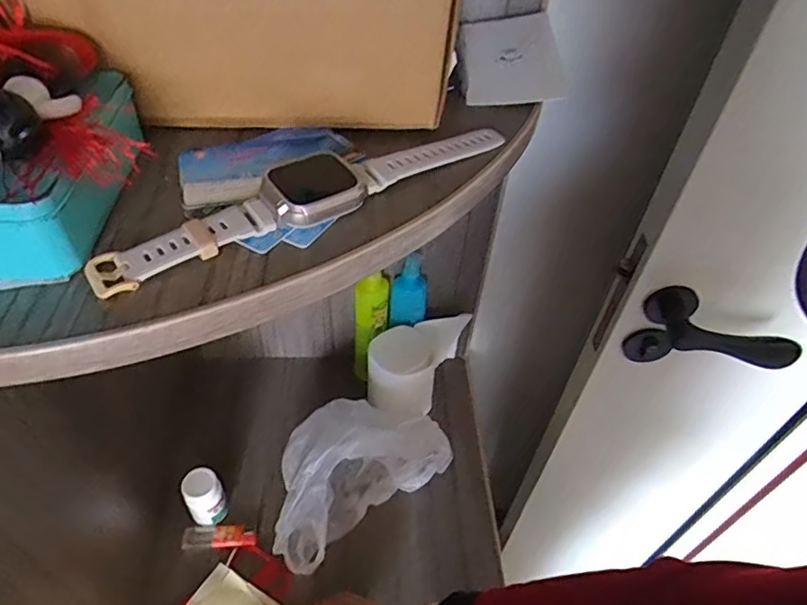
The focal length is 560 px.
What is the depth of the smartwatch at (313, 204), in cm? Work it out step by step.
Opposite edges: (84, 276), (495, 129)
Actual span ≈ 22.8 cm
Apparent span = sqrt((495 - 84)^2 + (276 - 129)^2) = 436 px
Depth = focal length * actual span / apparent span = 560 * 22.8 / 436 = 29.3 cm
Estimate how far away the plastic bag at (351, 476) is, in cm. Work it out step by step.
Opposite edges: (272, 551), (437, 423)
Actual span ≈ 23.7 cm
Apparent span = sqrt((437 - 272)^2 + (551 - 423)^2) = 209 px
Depth = focal length * actual span / apparent span = 560 * 23.7 / 209 = 63.5 cm
